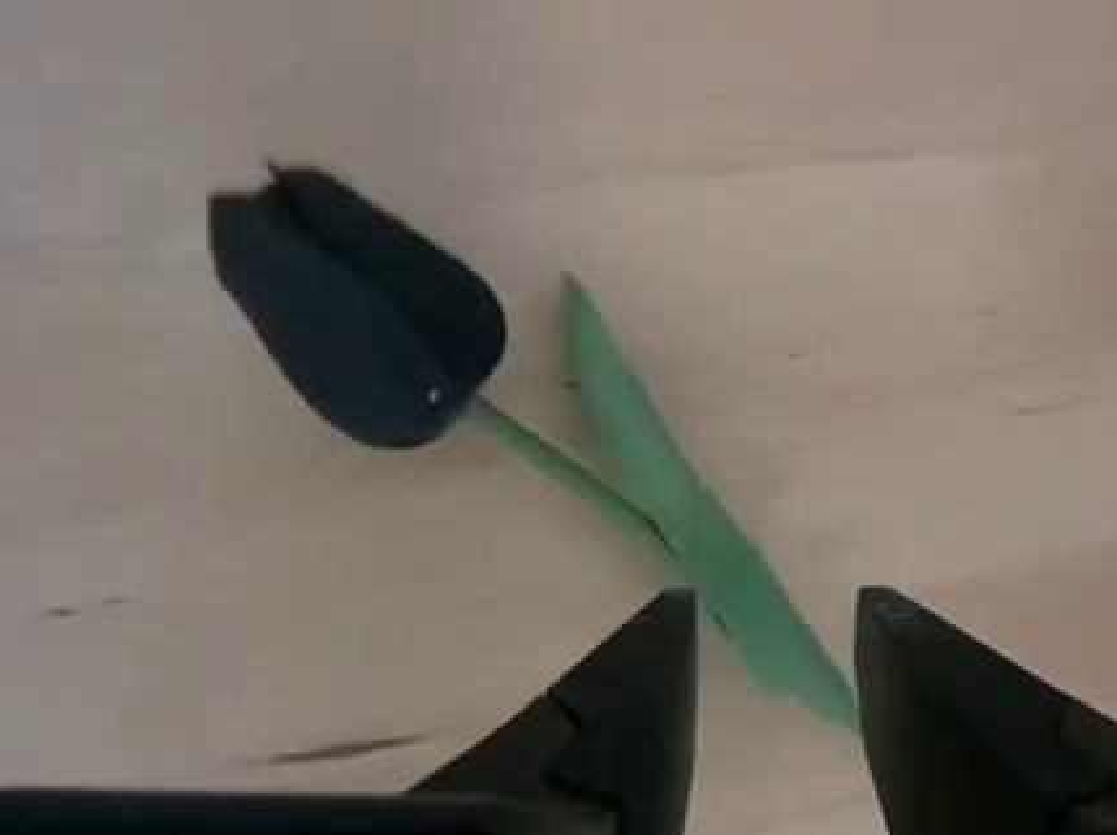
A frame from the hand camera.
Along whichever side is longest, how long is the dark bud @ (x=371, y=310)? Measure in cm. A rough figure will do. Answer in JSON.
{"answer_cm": 5}

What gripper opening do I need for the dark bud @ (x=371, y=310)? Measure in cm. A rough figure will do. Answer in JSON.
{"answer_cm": 3}

